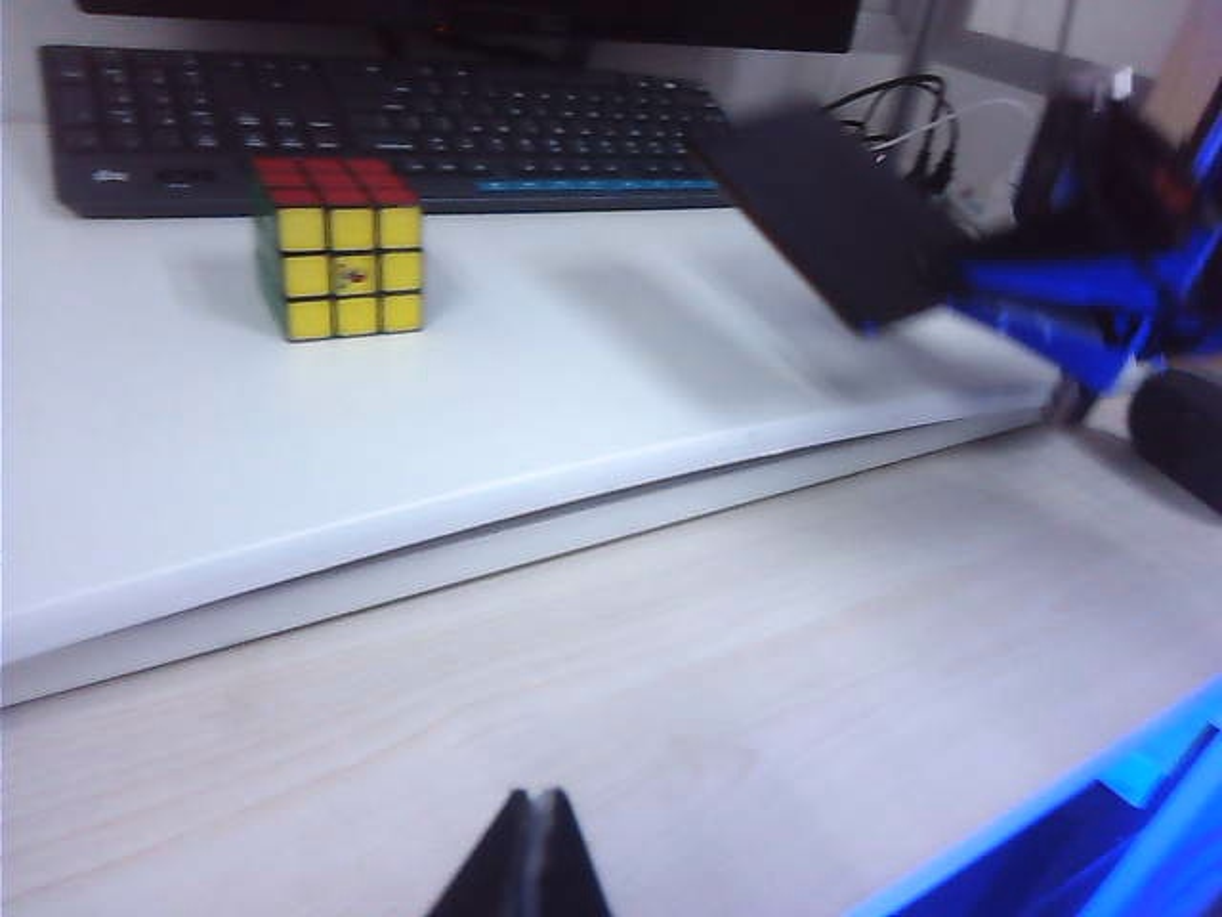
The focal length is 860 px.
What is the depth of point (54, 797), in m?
0.238
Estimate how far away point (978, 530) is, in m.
0.413
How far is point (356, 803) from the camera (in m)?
0.249
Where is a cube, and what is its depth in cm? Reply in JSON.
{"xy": [340, 224], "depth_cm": 34.2}
